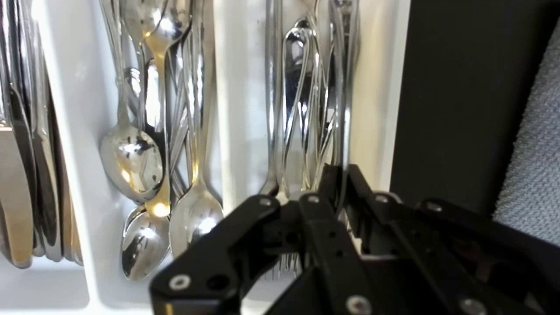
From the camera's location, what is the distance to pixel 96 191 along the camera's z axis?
20.9 centimetres

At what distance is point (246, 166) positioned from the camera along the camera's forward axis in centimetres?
22.2

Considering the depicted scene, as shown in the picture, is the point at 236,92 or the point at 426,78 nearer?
the point at 236,92

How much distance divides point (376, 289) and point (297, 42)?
16.3 centimetres

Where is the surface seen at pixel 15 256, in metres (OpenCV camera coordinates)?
(-0.196, 0.072, 0.236)

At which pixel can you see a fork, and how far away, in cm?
[347, 101], 21.1 cm

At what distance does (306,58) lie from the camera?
0.204 metres

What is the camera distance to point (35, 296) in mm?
224

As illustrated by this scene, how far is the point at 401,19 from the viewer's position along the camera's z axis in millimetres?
171

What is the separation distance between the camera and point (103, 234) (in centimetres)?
21.5

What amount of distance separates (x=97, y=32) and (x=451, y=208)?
0.219 meters

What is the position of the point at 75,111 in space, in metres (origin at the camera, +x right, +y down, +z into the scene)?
(-0.122, -0.027, 0.189)

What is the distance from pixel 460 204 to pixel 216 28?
0.211 m

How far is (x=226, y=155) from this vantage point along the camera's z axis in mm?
192

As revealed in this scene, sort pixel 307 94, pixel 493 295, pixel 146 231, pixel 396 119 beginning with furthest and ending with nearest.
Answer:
1. pixel 146 231
2. pixel 307 94
3. pixel 396 119
4. pixel 493 295

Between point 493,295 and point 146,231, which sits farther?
point 146,231

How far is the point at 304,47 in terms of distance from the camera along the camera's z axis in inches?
7.98

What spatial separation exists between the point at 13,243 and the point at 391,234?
0.873 feet
